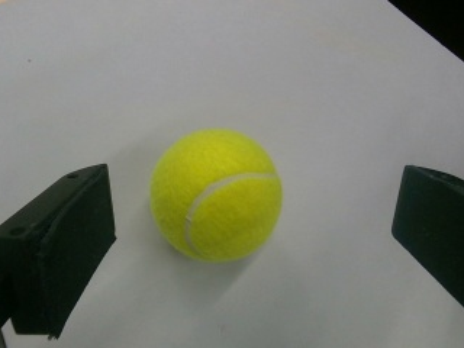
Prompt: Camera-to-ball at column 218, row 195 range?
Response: 131mm

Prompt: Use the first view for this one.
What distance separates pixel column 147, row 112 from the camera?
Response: 209mm

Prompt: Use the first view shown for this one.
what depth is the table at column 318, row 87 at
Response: 271mm

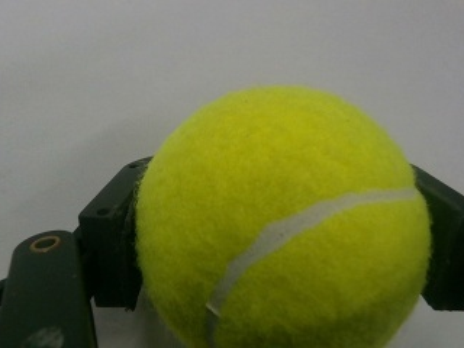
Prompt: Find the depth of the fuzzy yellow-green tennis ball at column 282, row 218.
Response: 41mm

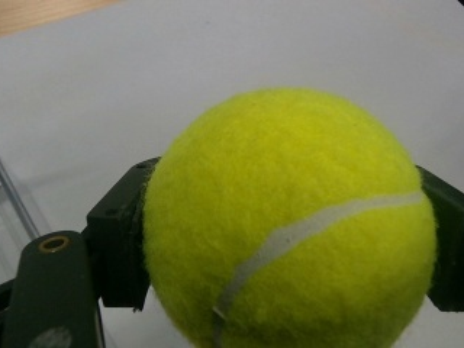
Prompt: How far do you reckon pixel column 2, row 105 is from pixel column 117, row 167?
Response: 92mm

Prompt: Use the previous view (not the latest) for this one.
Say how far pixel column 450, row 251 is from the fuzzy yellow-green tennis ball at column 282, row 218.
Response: 57mm

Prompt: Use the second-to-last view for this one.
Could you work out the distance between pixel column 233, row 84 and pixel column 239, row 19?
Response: 39mm

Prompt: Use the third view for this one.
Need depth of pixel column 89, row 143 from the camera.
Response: 228mm

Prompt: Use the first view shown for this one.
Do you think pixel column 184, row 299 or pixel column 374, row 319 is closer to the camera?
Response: Pixel column 184, row 299

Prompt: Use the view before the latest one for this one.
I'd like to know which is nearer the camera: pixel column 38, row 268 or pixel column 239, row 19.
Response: Pixel column 38, row 268

